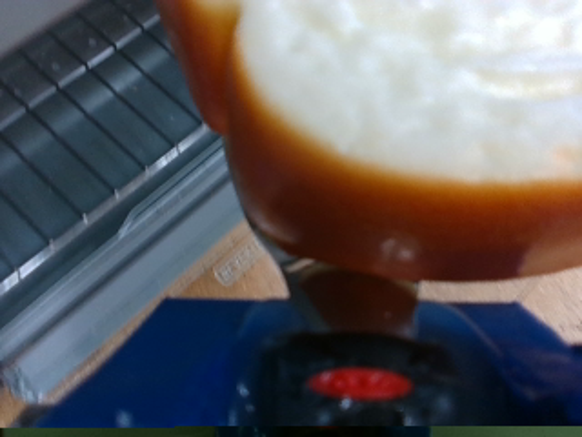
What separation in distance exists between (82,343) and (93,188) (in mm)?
89

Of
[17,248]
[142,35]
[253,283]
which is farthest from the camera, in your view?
[253,283]

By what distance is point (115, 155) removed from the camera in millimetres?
264

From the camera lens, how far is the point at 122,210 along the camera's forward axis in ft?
0.98

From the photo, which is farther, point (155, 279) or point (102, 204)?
point (155, 279)

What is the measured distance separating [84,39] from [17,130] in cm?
5.6

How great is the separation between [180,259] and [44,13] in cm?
16.5

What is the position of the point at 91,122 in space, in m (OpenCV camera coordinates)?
(-0.100, -0.045, 0.268)

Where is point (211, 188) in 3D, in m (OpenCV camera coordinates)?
(-0.052, -0.017, 0.323)

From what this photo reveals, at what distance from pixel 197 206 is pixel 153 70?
8.0cm

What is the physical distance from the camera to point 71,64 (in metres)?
0.28

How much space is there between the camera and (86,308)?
29.7 centimetres

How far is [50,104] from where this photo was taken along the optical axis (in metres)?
0.27

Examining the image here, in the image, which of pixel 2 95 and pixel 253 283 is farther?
pixel 253 283

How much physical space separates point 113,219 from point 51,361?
7.9 cm

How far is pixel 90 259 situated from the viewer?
29.2 cm

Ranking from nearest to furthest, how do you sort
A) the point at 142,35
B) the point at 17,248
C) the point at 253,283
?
1. the point at 17,248
2. the point at 142,35
3. the point at 253,283

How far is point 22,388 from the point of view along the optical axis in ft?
0.93

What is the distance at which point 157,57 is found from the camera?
281 mm

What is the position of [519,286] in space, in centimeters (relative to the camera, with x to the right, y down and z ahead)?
(15.4, 4.9, 39.5)

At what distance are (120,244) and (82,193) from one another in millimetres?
49

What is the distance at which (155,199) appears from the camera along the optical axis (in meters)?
0.30
